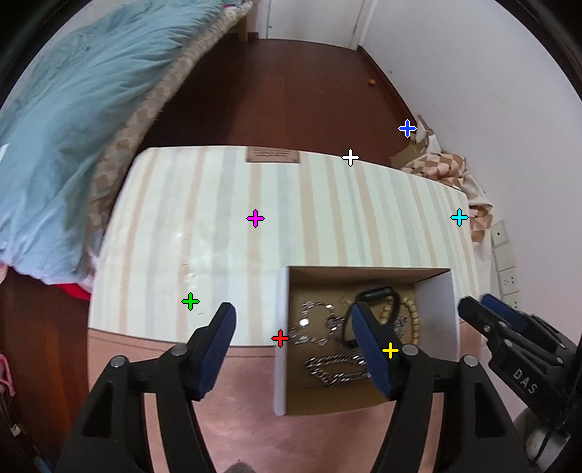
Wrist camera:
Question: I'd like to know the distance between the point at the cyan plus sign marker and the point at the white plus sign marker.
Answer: around 705 mm

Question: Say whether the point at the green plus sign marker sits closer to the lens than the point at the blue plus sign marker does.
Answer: yes

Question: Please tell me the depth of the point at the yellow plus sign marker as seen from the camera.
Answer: around 75 mm

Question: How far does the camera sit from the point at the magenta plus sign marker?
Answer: around 261 mm

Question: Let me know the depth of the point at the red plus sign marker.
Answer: around 155 mm

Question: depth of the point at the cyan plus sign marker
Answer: around 313 mm

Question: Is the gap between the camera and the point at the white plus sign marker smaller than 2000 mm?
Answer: yes

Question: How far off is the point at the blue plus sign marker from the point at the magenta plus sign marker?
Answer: around 1298 mm

